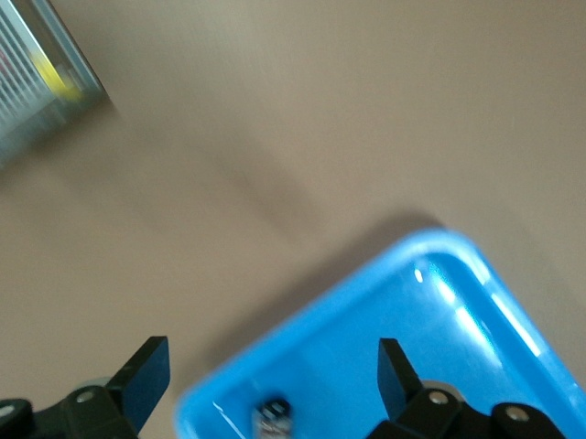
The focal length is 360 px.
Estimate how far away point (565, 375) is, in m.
0.234
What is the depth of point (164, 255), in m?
0.282
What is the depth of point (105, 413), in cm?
9.4
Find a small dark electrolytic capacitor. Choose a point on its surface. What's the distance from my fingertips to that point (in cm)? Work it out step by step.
Where the fingertips would meet: at (273, 357), depth ≈ 16.4 cm
Small dark electrolytic capacitor: at (271, 418), depth ≈ 27.1 cm
Ahead = object depth - fingertip depth = 27.1 - 16.4 = 10.7 cm
Right of the fingertips ≈ -0.8 cm
Down from the fingertips ≈ 8.8 cm
Distance = sqrt(ahead^2 + right^2 + down^2) = sqrt(10.7^2 + (-0.8)^2 + 8.8^2) = 13.9 cm
